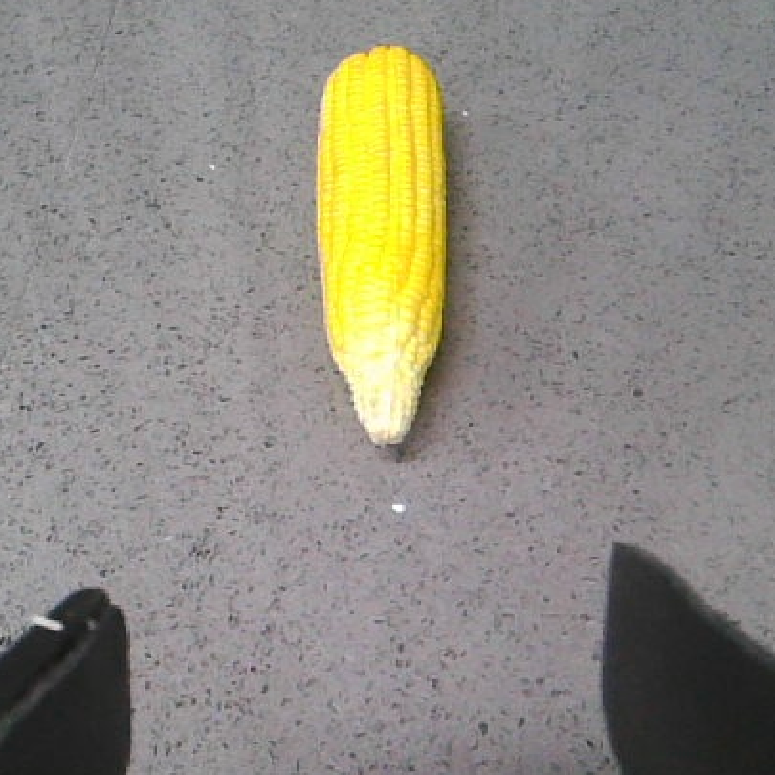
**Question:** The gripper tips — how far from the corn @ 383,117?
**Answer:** Looks like 28.6 centimetres.

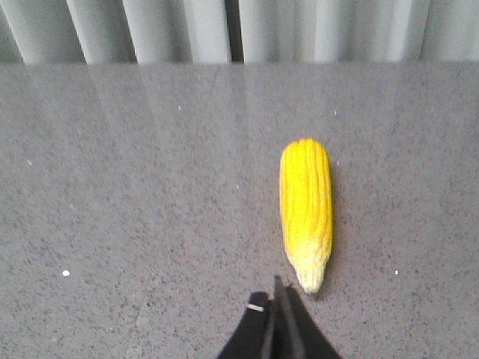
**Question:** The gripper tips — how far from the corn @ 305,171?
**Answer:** Looks like 31.8 centimetres.

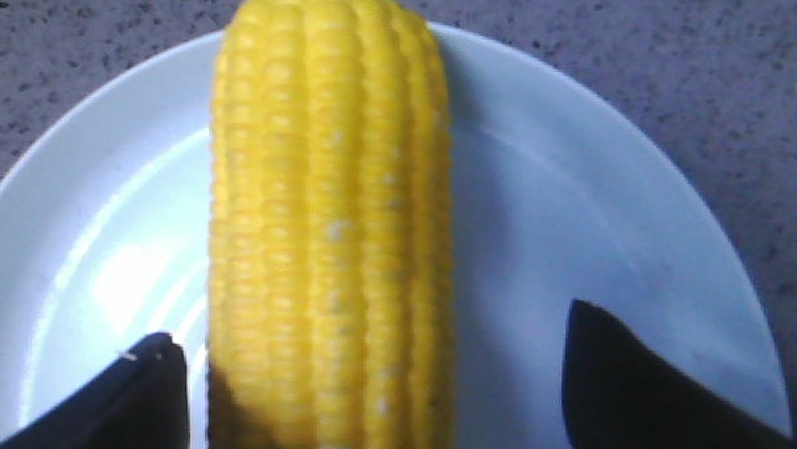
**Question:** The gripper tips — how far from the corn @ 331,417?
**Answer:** Looks like 1.2 centimetres.

